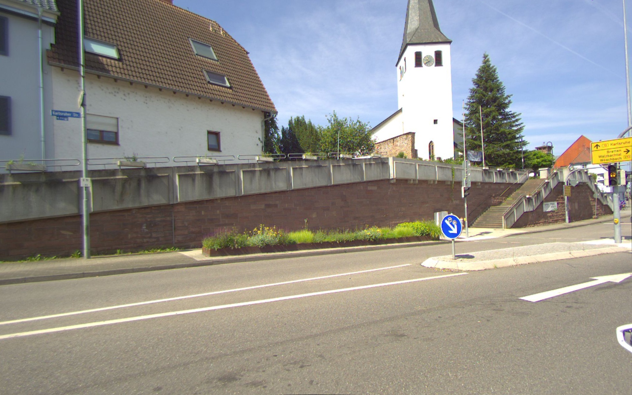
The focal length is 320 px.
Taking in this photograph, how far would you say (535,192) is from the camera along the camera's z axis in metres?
28.6

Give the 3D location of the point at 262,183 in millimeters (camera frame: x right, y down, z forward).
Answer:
(-2374, -651, 13713)

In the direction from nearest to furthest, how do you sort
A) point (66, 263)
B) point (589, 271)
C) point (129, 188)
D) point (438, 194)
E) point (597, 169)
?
point (589, 271), point (66, 263), point (129, 188), point (438, 194), point (597, 169)

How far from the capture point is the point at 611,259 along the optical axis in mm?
9166

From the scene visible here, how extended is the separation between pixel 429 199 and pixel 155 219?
709 inches

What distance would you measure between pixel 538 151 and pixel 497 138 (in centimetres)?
1055

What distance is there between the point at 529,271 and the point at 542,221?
27.4 metres

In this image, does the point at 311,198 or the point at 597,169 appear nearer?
the point at 311,198

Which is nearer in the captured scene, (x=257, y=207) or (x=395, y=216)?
(x=257, y=207)

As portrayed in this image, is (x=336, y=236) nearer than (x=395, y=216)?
Yes

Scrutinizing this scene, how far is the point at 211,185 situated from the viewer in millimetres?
12201

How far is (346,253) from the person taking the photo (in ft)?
37.2

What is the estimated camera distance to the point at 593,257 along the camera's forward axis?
9.51 meters

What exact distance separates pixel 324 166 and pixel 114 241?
943 cm

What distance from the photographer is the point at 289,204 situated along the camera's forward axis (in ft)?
48.8

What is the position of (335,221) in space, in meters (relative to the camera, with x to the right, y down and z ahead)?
(0.88, 1.05, 16.79)

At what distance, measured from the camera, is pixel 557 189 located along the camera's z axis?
32.4 metres

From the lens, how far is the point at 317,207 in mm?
16021

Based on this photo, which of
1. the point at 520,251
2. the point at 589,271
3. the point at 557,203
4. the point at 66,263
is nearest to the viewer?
the point at 589,271

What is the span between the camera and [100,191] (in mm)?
9848

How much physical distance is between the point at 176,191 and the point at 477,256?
976 cm

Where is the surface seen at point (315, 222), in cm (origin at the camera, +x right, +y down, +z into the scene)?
(-15, 105, 1586)

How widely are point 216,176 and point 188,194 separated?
1257 millimetres
